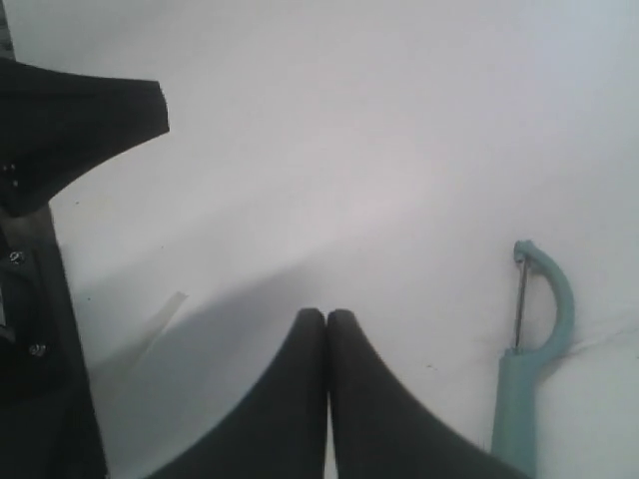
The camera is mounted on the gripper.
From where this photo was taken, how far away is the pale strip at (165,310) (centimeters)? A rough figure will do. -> 33 cm.
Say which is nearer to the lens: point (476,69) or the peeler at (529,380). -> The peeler at (529,380).
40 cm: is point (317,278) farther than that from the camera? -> Nope.
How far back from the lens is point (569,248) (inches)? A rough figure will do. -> 11 in.
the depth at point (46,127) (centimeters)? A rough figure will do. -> 20 cm.
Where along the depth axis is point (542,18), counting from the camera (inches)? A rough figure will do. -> 14 in.
